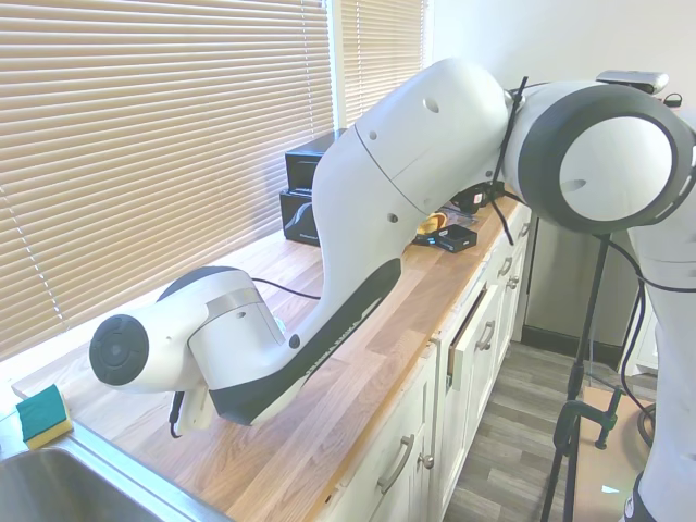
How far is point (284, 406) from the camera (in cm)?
45.7
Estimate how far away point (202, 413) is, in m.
0.607
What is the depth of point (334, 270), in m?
0.381
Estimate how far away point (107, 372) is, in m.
0.420
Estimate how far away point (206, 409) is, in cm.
61.6
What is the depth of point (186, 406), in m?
0.573
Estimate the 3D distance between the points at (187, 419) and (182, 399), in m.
0.029
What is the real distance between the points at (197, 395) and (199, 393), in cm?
0.5
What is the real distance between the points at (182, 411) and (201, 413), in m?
0.038
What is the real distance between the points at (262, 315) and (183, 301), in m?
0.084
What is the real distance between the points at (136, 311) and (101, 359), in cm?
5.5
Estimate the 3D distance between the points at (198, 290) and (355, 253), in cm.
19.2
